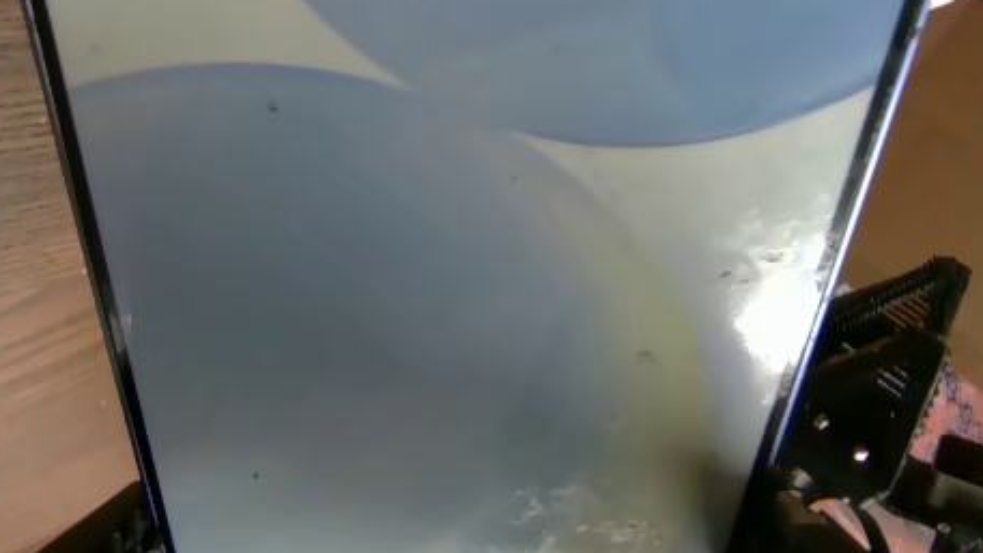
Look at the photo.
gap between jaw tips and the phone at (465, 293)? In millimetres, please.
The distance from the fingertips to the phone at (465, 293) is 39 mm.

